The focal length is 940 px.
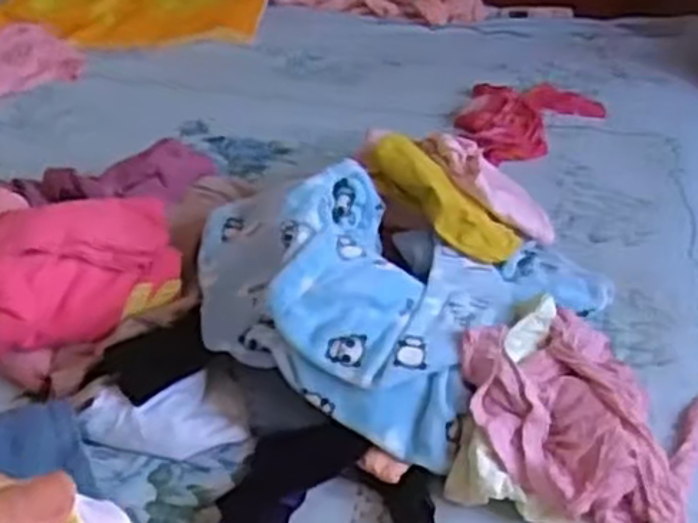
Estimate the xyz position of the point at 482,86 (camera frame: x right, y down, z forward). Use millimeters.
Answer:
(261, -343, 1836)

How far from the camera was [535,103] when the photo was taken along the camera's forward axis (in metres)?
1.830

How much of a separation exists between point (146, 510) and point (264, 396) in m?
0.194

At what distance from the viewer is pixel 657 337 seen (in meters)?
1.365

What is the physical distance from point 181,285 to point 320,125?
681 millimetres

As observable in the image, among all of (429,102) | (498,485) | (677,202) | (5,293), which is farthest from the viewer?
(429,102)

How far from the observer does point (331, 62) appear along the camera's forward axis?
79.40 inches

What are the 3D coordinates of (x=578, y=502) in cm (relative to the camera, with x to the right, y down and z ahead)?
(25.8, 27.1, 105.4)

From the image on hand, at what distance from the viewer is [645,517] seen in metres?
1.061

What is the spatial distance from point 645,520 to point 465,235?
47.6 cm

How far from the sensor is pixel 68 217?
3.936ft

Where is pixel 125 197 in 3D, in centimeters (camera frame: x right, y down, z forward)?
(-32.0, -9.2, 133.9)

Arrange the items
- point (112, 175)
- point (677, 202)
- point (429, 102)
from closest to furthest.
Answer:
point (112, 175) < point (677, 202) < point (429, 102)

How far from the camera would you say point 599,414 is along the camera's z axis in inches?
43.01

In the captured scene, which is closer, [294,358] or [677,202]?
[294,358]

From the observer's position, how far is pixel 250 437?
116.7 centimetres

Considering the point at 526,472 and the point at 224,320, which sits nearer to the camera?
the point at 526,472

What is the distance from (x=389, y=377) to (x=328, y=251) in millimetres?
167

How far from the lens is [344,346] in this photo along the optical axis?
109.4 cm

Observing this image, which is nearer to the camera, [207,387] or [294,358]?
[294,358]

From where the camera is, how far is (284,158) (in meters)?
1.682

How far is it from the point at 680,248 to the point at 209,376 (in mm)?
826

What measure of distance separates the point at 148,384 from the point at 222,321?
12.0cm
